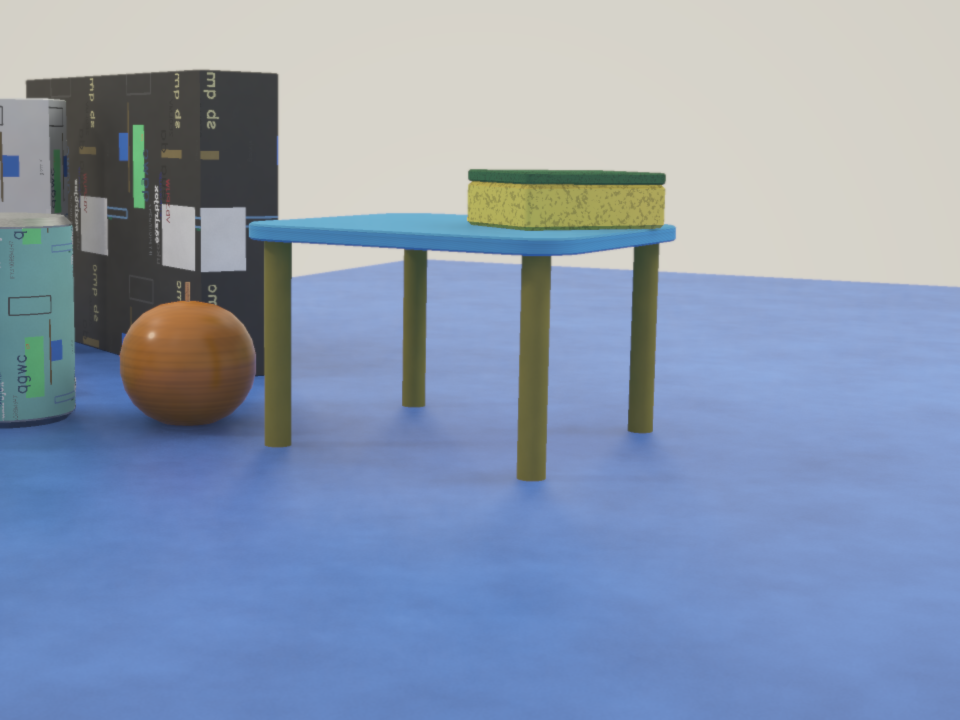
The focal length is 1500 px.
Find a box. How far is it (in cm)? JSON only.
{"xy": [167, 194], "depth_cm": 97.5}
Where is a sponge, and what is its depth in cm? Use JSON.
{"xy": [565, 199], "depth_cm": 72.4}
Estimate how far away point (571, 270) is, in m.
1.844
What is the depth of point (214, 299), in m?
0.951
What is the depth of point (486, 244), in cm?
67.3
